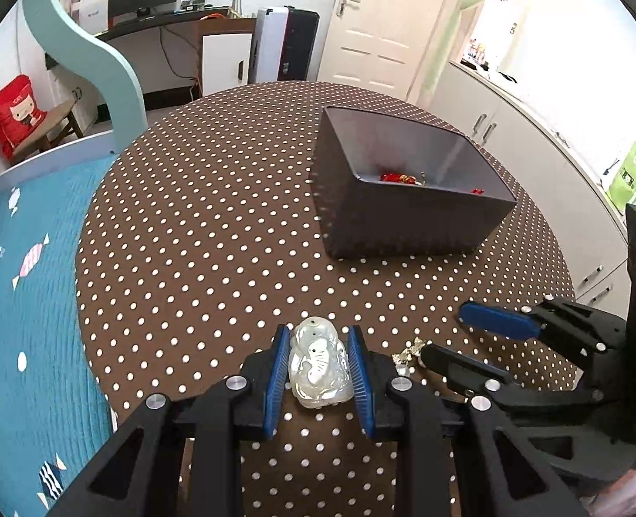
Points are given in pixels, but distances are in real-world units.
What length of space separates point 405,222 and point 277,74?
1683mm

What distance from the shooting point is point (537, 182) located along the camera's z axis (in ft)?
2.274

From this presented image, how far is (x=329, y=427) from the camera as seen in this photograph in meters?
0.120

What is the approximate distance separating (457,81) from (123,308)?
1421 millimetres

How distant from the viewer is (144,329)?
0.128 metres

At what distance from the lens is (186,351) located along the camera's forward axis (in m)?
0.128

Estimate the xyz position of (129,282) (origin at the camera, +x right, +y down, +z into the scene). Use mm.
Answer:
(-122, 14, 141)

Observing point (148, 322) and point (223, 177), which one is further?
point (223, 177)

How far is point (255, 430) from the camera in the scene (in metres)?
0.062

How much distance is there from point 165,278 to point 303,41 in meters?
1.683

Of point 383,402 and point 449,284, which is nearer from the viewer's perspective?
point 383,402

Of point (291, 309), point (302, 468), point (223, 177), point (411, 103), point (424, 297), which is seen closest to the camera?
point (302, 468)

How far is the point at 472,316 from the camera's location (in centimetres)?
15.9

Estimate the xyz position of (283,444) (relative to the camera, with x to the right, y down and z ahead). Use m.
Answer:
(-0.017, 0.094, 0.111)

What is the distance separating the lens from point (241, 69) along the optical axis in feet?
3.833

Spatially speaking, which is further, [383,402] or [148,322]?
[148,322]

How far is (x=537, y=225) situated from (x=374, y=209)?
31.9 cm

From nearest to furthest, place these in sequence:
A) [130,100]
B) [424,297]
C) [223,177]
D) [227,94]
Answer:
[424,297] < [223,177] < [227,94] < [130,100]

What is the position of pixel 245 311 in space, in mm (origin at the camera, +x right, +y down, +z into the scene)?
(-42, 30, 150)

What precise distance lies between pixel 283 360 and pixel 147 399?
54 mm

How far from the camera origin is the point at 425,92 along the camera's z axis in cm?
197.4

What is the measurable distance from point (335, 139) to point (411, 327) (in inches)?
5.06

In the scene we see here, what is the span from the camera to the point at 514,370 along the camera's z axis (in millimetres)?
155
